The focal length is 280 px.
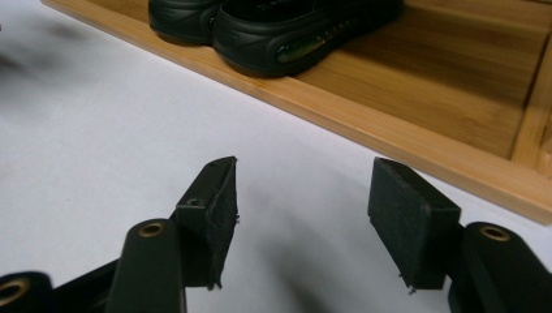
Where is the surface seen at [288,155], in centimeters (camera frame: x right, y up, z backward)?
(0.7, 0.1, -15.6)

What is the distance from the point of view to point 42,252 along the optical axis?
133 mm

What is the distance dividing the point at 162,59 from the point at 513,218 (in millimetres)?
246

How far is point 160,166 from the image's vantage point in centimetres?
15.9

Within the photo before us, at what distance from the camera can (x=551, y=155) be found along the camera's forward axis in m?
0.133

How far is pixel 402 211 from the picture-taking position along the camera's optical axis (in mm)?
79

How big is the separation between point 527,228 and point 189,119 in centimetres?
18.3

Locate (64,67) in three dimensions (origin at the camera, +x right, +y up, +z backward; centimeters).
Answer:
(-17.4, 7.5, -23.1)

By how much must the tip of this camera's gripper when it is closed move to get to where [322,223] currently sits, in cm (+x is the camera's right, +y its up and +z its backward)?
(1.3, -2.2, -1.8)

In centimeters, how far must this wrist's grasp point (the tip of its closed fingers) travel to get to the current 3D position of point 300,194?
3.1

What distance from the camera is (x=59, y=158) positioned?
0.557 feet

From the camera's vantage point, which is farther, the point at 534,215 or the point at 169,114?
the point at 169,114

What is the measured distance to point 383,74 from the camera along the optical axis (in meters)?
0.185

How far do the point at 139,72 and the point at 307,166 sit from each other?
156 millimetres

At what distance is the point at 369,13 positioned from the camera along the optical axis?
20.4cm

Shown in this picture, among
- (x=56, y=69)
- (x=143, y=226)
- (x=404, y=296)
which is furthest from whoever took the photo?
(x=56, y=69)

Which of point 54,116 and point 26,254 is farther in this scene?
point 54,116

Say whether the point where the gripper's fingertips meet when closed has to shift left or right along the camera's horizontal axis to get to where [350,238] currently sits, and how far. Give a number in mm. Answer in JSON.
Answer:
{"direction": "right", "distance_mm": 25}

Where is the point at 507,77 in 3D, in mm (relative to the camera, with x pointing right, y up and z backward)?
(144, 50, -174)

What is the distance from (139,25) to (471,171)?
0.269m

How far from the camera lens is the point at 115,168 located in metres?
0.161

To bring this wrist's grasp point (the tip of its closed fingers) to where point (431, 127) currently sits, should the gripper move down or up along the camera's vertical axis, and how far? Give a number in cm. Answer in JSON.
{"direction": "up", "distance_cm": 2.5}

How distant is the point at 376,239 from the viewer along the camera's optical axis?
12.4 cm

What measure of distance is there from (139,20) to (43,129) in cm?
13.6

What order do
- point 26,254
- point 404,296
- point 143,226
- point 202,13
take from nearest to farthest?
point 143,226, point 404,296, point 26,254, point 202,13

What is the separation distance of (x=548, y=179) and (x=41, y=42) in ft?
1.257
